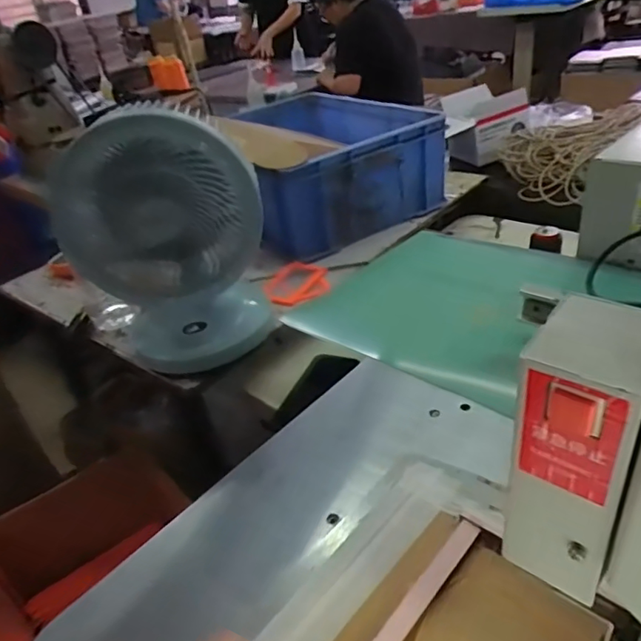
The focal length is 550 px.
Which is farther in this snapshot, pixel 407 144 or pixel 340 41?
pixel 340 41

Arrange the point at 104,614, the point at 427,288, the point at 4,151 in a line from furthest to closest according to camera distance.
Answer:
the point at 4,151
the point at 427,288
the point at 104,614

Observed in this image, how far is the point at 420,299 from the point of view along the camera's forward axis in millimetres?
785

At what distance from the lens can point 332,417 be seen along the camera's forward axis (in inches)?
22.63

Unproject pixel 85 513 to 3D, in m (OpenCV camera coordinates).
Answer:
(-0.388, 0.318, 0.910)

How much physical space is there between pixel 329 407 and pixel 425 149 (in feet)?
1.869

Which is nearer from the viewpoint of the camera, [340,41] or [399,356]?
[399,356]

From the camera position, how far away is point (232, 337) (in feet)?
2.419

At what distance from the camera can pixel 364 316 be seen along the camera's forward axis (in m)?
0.779

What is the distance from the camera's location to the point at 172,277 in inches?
27.13

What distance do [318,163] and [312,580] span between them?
62.0cm

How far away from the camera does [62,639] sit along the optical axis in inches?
16.05

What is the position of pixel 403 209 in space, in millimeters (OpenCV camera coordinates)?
(147, -195, 973)

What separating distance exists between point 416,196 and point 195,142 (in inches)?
19.06

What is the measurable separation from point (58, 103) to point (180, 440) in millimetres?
1096

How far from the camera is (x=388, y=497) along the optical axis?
17.41 inches

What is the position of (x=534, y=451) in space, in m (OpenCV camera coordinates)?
(0.085, 0.052, 0.220)

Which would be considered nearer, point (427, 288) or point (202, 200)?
point (202, 200)

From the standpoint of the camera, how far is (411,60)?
2164 mm

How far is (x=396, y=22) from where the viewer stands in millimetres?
2120

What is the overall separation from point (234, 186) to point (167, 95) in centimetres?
76.1

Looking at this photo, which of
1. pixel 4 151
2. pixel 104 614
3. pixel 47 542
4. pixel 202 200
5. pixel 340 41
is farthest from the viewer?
pixel 340 41

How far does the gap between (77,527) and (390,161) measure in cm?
79.6
